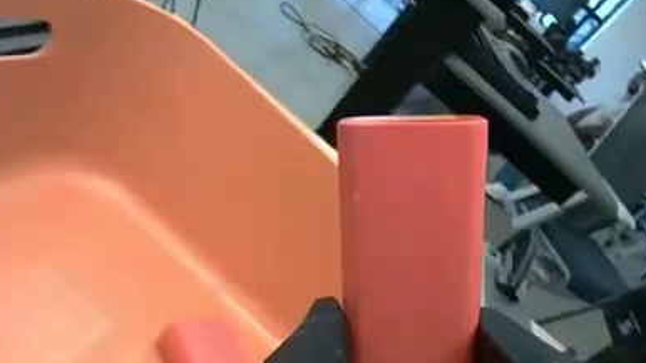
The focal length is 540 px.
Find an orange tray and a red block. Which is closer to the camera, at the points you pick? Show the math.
Orange tray: pixel (25, 186), depth: about 20.4 cm
Red block: pixel (410, 270), depth: about 9.1 cm
Compare the depths: 9.1 < 20.4
Closer to the camera: red block
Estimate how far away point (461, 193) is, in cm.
8.8
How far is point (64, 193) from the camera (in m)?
0.215
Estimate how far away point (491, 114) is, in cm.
80.4
